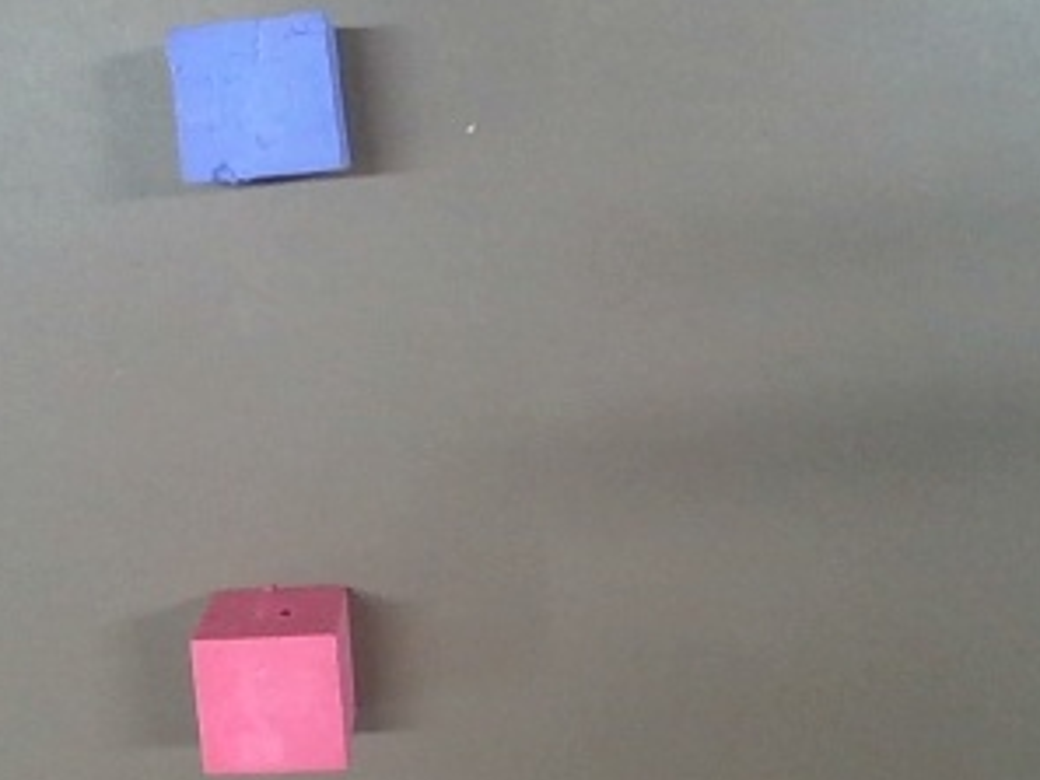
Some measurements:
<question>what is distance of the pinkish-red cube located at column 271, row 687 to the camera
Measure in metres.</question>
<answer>Depth: 0.551 m.</answer>
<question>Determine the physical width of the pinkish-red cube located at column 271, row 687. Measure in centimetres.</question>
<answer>It's about 6.7 cm across.</answer>
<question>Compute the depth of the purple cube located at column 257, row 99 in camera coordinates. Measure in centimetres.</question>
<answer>Roughly 51.3 cm from the viewpoint.</answer>
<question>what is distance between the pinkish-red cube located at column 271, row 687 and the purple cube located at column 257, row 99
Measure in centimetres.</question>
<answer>23.4 cm or so.</answer>
